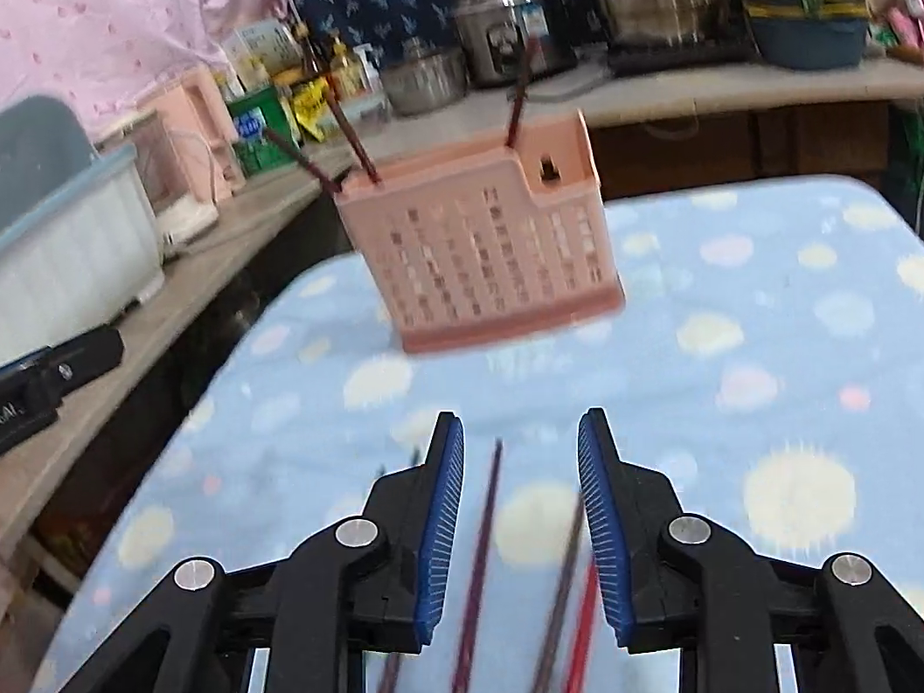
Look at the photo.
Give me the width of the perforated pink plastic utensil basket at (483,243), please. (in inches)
The real-world width of the perforated pink plastic utensil basket at (483,243) is close to 7 in.

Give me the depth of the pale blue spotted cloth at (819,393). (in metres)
The depth of the pale blue spotted cloth at (819,393) is 0.29 m.

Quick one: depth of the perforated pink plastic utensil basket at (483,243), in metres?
The camera is separated from the perforated pink plastic utensil basket at (483,243) by 0.38 m.

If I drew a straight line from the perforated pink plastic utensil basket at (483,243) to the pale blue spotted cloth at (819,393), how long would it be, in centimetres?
The vector from the perforated pink plastic utensil basket at (483,243) to the pale blue spotted cloth at (819,393) has a length of 25 cm.

